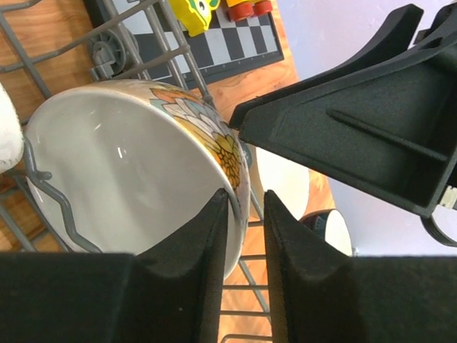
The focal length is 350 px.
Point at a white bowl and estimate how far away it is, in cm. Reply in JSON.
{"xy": [119, 147], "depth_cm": 17.4}
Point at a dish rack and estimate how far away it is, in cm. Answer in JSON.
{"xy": [107, 54], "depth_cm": 22.7}
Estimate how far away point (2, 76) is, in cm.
19.1
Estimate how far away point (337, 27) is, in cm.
60.9
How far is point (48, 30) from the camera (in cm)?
22.0
